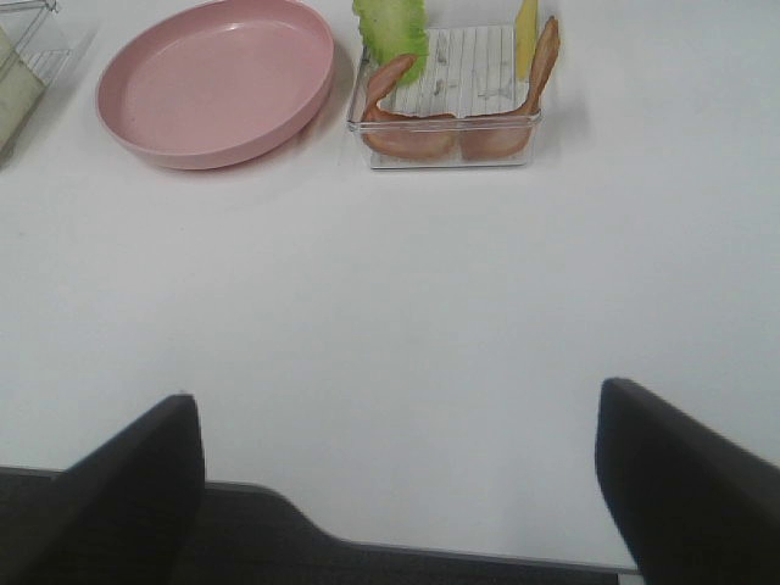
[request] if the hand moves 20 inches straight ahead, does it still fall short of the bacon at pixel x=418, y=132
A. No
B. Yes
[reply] A
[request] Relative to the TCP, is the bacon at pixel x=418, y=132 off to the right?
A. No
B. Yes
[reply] B
